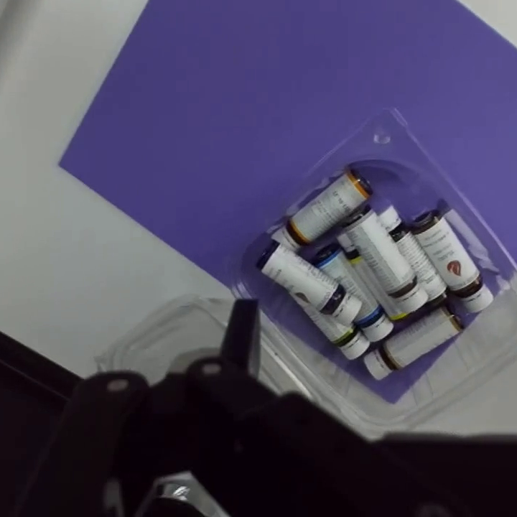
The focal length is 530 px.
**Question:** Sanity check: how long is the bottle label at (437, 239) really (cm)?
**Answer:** 5.0 centimetres

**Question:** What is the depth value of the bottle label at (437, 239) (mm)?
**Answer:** 368 millimetres

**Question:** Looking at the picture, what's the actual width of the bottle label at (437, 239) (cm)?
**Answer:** 2.4 centimetres

